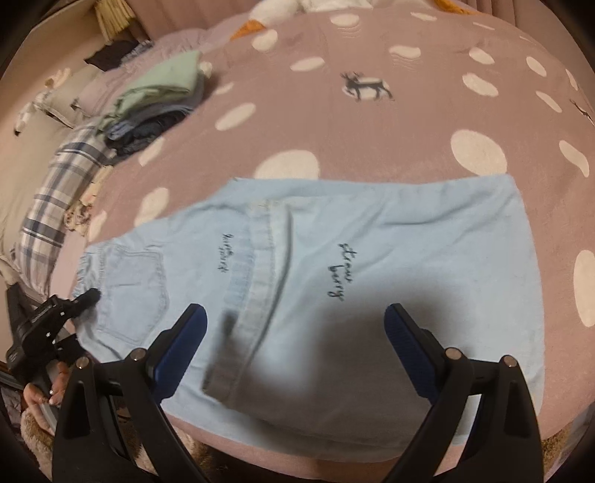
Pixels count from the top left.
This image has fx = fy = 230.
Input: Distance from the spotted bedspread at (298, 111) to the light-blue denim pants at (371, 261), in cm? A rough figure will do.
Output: 23 cm.
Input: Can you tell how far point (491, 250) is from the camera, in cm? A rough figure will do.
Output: 11 cm.
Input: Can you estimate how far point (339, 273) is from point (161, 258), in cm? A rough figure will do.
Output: 16 cm.
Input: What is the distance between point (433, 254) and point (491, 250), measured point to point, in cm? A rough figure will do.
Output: 5 cm.
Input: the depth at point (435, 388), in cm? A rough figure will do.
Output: 6 cm.
